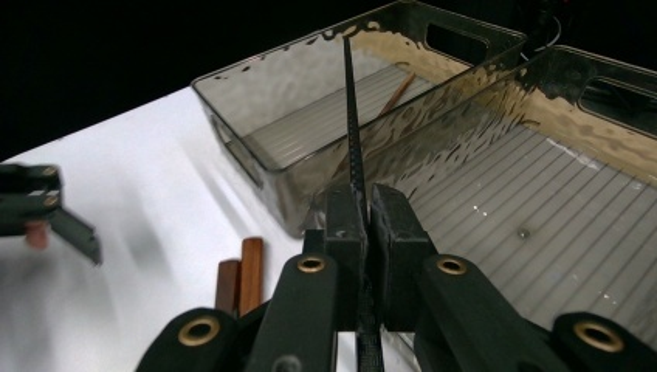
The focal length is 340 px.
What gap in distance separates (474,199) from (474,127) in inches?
2.26

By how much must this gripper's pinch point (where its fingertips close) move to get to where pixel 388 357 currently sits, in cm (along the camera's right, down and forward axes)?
(2.7, 9.4, 8.5)

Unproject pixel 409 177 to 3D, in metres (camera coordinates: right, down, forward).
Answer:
(0.061, -0.007, 0.253)

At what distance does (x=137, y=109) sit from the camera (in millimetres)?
415

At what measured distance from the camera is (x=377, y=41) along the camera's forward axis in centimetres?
39.3

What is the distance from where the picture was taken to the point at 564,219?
0.817ft

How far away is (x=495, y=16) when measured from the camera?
114.2 cm

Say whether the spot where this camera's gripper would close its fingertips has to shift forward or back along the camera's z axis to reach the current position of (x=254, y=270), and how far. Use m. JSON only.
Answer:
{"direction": "forward", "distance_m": 0.123}

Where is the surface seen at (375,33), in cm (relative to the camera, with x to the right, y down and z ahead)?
(5.5, -17.5, 38.5)

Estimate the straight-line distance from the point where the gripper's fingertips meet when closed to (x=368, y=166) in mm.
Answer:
101

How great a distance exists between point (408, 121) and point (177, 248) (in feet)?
0.675

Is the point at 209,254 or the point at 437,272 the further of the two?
the point at 209,254

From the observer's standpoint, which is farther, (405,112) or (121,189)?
(121,189)

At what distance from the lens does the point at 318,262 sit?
0.230ft

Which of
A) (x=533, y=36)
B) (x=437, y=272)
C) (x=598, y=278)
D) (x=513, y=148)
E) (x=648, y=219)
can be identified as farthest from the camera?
(x=533, y=36)

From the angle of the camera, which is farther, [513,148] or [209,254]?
[513,148]

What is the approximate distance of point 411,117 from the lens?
0.823 feet

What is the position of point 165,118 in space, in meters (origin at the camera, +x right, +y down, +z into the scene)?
(-0.192, -0.080, 0.395)

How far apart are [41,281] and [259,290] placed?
0.179m

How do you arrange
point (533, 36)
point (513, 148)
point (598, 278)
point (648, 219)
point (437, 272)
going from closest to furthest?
point (437, 272), point (598, 278), point (648, 219), point (513, 148), point (533, 36)

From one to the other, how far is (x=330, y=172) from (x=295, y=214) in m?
0.040

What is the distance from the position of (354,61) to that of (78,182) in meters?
0.318

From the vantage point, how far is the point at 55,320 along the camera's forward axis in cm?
23.6

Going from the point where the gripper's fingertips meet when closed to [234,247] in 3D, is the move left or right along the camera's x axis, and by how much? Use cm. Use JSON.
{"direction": "left", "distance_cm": 8.2}

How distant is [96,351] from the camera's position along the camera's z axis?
0.218m

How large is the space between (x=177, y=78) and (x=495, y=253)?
77.5cm

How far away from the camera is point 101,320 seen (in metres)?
0.233
